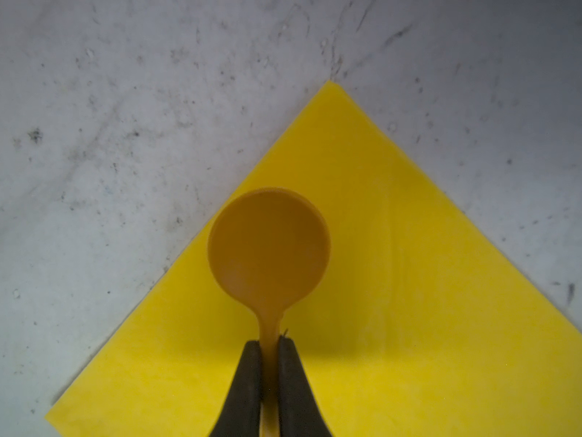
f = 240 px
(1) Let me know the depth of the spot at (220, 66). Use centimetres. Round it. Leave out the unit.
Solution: 10
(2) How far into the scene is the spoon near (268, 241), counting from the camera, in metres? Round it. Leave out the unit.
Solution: 0.08
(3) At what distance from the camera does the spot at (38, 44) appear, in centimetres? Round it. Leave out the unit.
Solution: 9
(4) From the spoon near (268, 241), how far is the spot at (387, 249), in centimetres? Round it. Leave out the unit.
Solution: 5
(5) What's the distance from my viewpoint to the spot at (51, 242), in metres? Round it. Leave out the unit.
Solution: 0.10
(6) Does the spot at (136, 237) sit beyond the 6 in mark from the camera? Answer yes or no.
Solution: no
